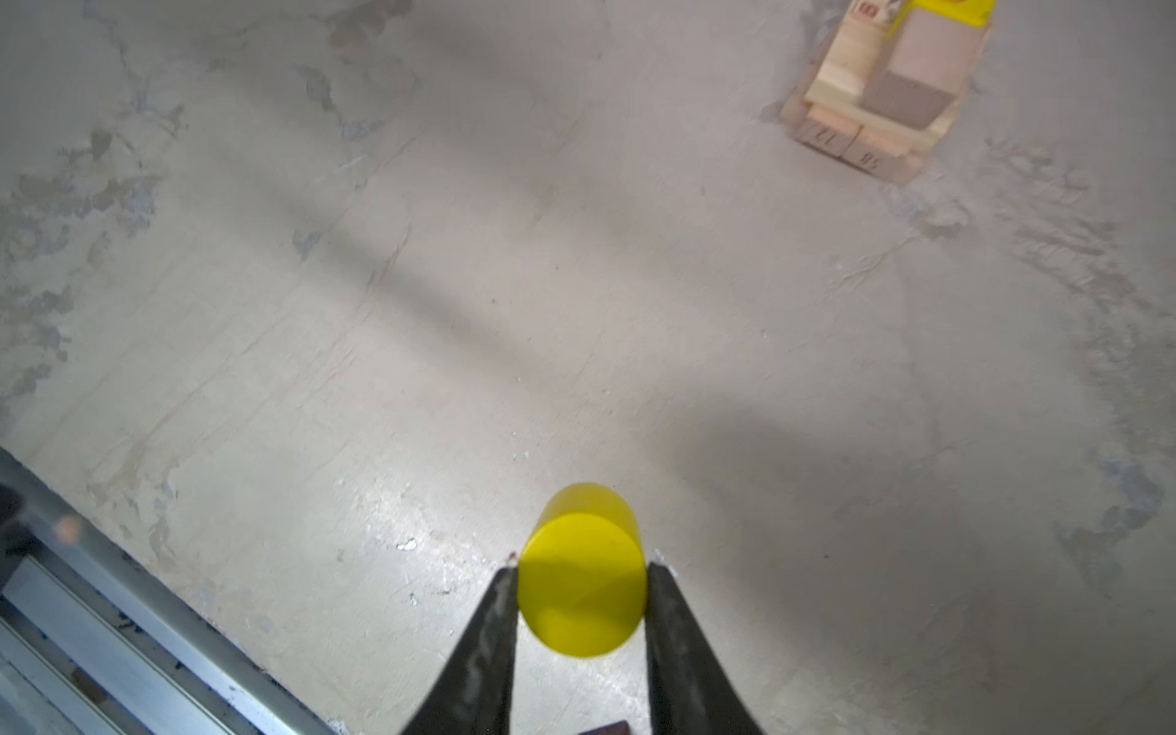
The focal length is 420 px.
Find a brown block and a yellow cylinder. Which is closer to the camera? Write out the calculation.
Brown block: pixel (920, 78), depth ≈ 16.4 cm
Yellow cylinder: pixel (582, 562), depth ≈ 9.3 cm
Comparison: 9.3 < 16.4
Closer to the camera: yellow cylinder
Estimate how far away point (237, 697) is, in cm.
20.2
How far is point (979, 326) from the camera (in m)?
0.207
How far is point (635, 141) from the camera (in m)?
0.234
